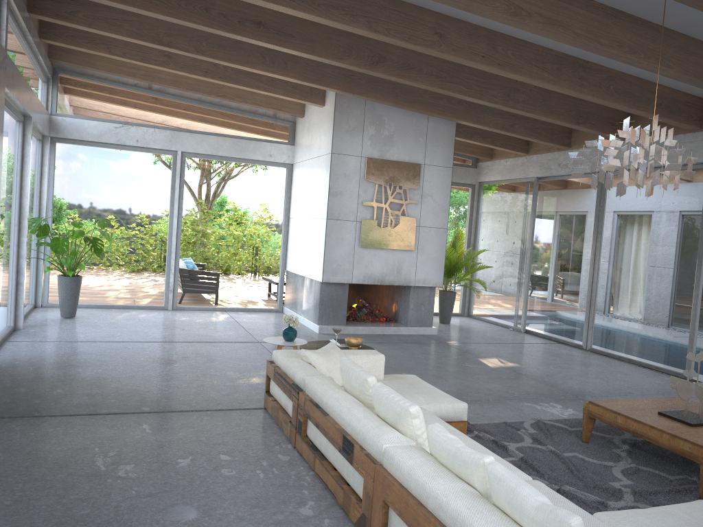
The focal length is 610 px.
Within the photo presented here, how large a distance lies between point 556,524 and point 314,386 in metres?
2.23

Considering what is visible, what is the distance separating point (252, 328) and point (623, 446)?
5.63m

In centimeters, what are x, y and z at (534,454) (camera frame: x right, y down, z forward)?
(135, 142, 451)

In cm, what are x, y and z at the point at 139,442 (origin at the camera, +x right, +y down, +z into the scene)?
(-145, 123, 418)

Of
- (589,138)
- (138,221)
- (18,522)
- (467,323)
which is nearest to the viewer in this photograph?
(18,522)

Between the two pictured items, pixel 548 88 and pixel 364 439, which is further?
pixel 548 88

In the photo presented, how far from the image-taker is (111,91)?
386 inches

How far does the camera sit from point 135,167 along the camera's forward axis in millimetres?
10007

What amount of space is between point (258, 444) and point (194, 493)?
2.84 ft

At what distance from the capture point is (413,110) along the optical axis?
8.74 meters

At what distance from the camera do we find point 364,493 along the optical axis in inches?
122

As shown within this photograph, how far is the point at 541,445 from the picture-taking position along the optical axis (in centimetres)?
471

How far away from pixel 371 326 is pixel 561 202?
3.80m

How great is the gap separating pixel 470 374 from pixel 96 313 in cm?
584

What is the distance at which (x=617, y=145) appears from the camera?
3.85 metres

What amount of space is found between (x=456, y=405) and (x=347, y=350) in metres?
1.06

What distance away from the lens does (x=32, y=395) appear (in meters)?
5.05

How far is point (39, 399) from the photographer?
4975 mm

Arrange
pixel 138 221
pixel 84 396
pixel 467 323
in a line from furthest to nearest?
pixel 467 323 > pixel 138 221 > pixel 84 396

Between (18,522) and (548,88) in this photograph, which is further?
(548,88)

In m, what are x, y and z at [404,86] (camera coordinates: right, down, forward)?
(0.74, -2.50, 8.61)

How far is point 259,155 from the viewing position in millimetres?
10658
